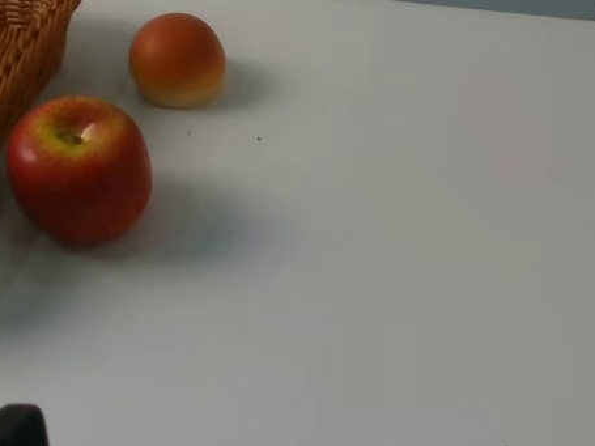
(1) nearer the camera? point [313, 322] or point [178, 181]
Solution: Point [313, 322].
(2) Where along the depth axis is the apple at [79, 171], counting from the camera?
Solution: 17.5 in.
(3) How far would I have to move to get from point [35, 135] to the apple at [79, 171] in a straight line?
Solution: 1.3 in.
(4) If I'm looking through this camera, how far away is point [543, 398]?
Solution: 16.4 in.
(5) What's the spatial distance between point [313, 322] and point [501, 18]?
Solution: 14.0 in.
